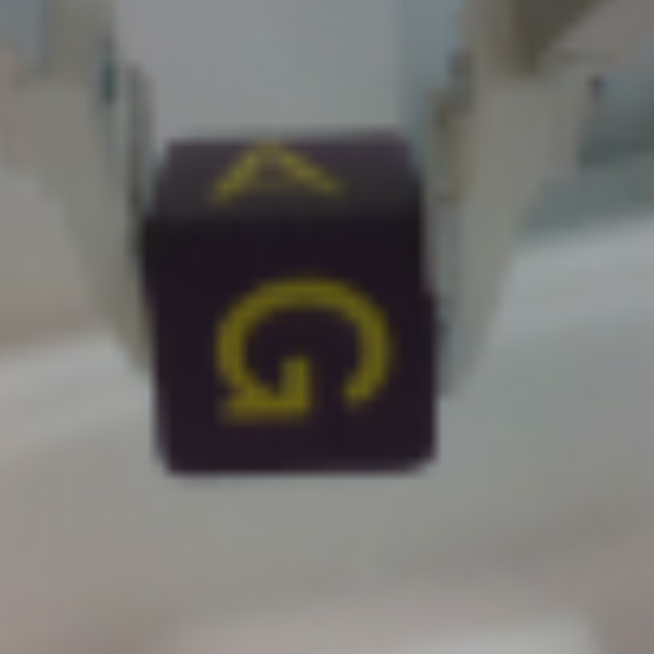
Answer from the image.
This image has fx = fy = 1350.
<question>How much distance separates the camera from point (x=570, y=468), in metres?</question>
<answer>0.340 m</answer>
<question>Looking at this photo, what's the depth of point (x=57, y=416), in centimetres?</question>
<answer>30.4 cm</answer>
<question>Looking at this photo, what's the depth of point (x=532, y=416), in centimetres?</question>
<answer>33.0 cm</answer>
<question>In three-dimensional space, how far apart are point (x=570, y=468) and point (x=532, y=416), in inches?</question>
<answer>0.8 in</answer>
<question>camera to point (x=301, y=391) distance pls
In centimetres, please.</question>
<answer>17.0 cm</answer>
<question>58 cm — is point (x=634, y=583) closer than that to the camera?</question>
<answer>yes</answer>
